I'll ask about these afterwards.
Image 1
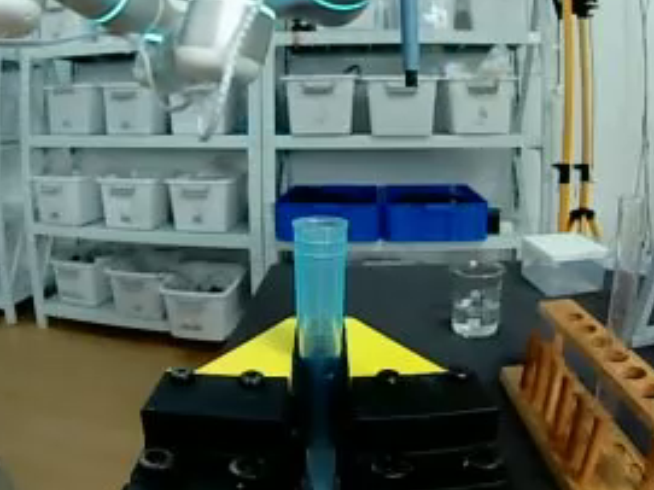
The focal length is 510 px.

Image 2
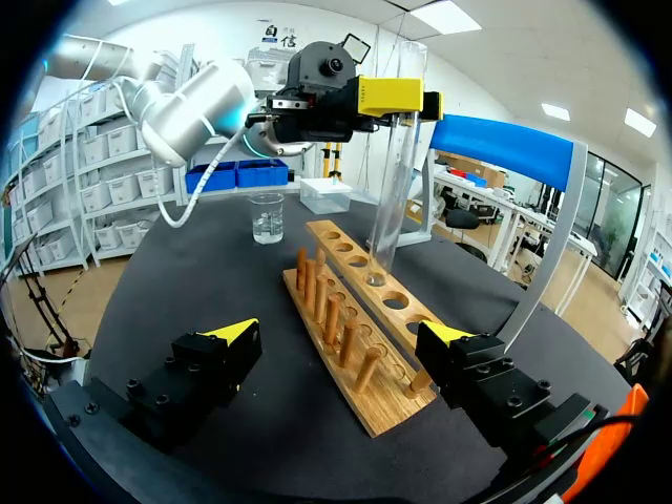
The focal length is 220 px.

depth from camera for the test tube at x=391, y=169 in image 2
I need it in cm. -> ~15 cm
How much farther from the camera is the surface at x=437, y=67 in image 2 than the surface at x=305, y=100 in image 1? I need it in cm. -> 42 cm
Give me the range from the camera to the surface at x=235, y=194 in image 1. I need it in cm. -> ~219 cm
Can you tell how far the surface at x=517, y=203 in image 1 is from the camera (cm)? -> ~242 cm
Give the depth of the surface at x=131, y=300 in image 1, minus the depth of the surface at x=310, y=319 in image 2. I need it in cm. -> 199 cm
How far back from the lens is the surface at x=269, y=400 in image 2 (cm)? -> ~15 cm
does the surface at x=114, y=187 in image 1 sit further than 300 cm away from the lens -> no
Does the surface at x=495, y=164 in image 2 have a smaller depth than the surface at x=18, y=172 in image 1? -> yes
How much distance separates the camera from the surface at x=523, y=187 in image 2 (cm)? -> ~403 cm
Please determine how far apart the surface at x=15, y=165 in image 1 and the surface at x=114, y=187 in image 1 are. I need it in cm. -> ~99 cm
